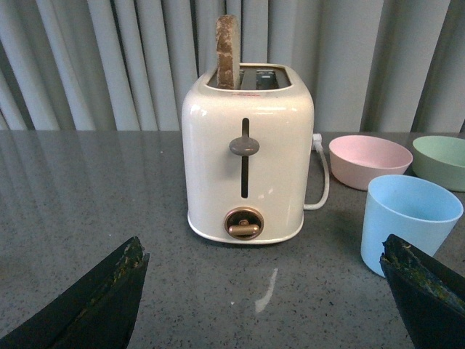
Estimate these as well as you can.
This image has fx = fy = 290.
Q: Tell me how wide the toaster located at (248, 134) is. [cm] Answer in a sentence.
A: From the image, the width of the toaster located at (248, 134) is estimated at 11.9 cm.
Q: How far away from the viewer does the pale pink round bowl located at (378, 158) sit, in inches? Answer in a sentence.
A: From where the picture was taken, the pale pink round bowl located at (378, 158) is about 18.7 in away.
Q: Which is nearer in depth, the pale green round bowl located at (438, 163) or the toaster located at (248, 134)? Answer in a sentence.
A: Of the pale green round bowl located at (438, 163) and the toaster located at (248, 134), nearest the camera position is the toaster.
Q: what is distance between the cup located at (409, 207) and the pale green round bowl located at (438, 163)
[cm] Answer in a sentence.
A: The segment joining the cup located at (409, 207) and the pale green round bowl located at (438, 163) has a length of 15.8 cm.
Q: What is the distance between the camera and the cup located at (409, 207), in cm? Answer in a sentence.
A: Relative to the camera, the cup located at (409, 207) sits at a depth of 30.0 cm.
